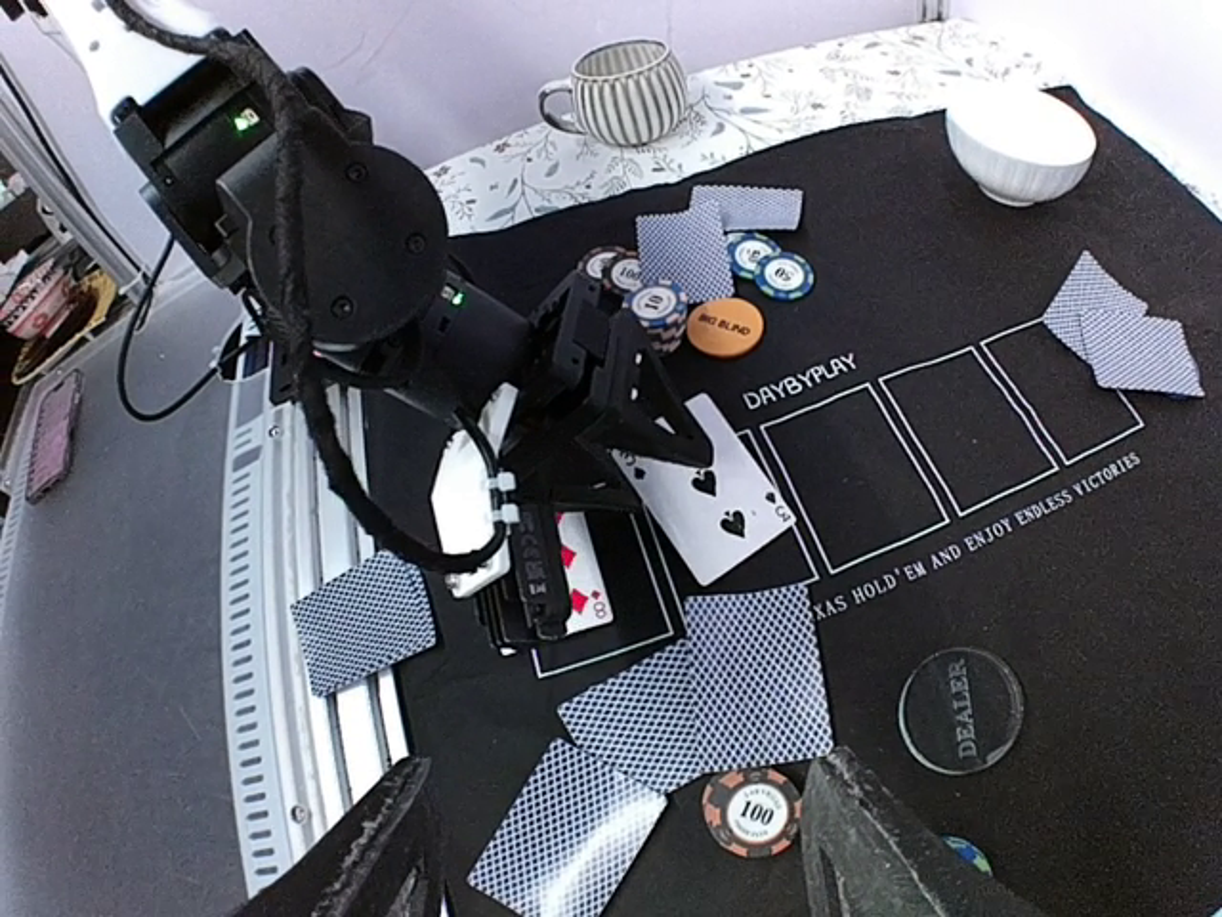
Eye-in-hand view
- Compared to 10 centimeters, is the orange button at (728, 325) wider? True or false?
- false
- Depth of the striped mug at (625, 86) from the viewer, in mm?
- Roughly 473 millimeters.
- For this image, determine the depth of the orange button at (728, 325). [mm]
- I'd estimate 397 millimeters.
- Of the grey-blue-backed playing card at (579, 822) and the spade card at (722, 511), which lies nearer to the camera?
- The closer one is the grey-blue-backed playing card.
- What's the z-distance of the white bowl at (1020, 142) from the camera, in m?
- Around 0.36 meters.
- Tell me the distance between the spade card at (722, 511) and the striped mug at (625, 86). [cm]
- 36 centimeters
